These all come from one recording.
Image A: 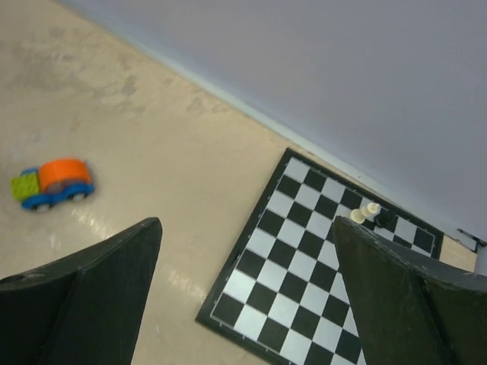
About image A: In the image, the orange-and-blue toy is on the left.
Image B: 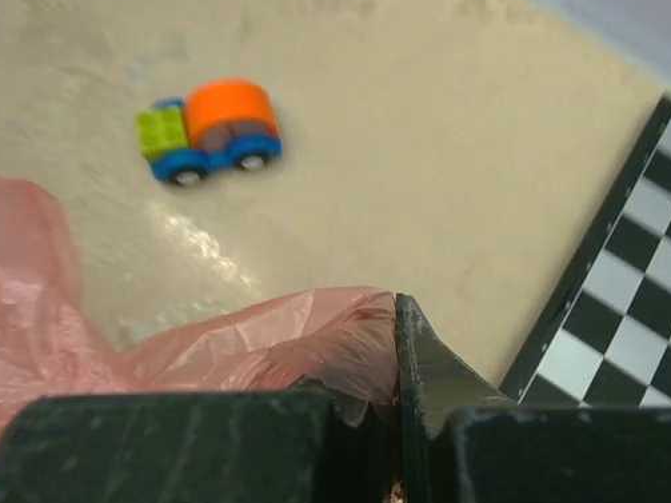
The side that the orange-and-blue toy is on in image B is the left.
